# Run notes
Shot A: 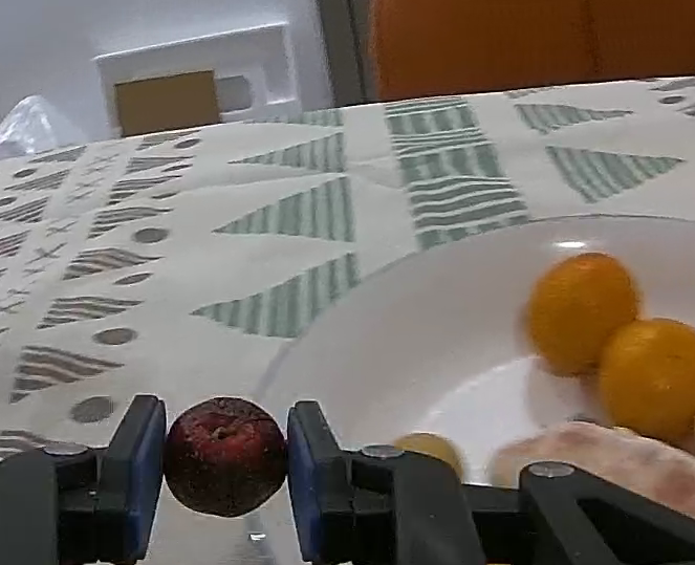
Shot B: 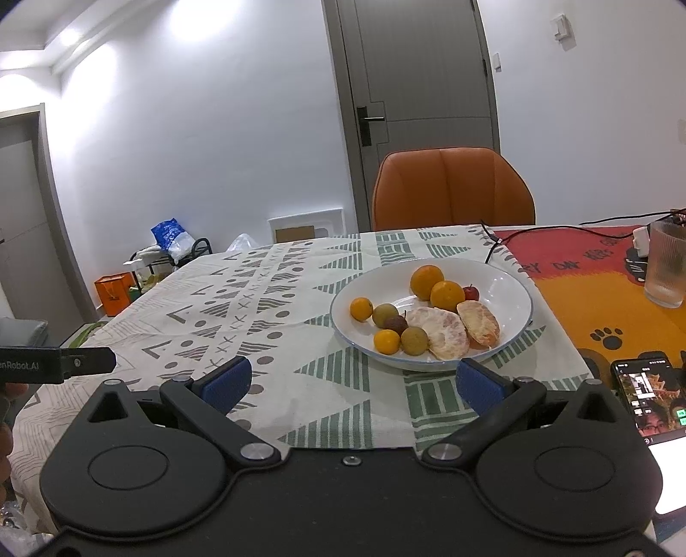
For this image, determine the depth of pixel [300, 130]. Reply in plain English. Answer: 1684 mm, roughly.
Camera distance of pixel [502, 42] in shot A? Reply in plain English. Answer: It's roughly 729 mm from the lens.
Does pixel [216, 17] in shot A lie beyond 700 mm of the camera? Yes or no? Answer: Yes
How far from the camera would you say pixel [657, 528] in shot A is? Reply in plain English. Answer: The depth is 79 mm.
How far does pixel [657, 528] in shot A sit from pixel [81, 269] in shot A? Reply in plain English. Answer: Estimated: 356 mm.
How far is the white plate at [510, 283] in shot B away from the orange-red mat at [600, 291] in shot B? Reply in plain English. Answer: I'd say 168 mm.
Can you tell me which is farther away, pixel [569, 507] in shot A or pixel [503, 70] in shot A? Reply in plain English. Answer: Pixel [503, 70] in shot A is deeper.
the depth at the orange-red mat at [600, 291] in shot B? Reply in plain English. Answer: Looks like 343 mm.
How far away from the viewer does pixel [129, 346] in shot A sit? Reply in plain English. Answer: The depth is 327 mm.
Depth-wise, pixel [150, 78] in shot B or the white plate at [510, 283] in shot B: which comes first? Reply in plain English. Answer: Looks like the white plate at [510, 283] in shot B.
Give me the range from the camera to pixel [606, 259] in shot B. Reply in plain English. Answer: About 424 mm from the camera.
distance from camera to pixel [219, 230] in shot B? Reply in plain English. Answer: Pixel [219, 230] in shot B sits about 1982 mm away.
